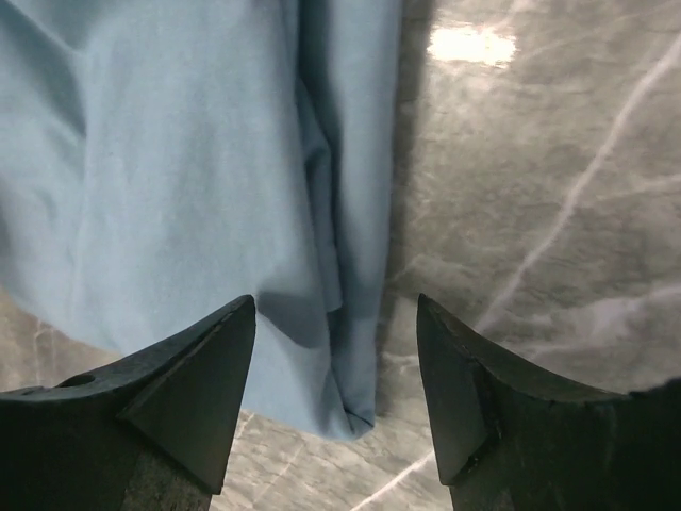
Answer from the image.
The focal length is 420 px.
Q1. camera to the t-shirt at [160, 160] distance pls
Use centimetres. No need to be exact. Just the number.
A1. 16

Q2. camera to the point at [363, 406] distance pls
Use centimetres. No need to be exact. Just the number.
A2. 17

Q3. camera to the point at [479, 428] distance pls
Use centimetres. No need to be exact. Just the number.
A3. 7

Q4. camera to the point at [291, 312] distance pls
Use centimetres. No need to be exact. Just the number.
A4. 15

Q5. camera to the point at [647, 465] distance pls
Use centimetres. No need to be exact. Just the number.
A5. 4

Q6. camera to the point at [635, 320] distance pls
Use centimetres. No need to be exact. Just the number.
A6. 12

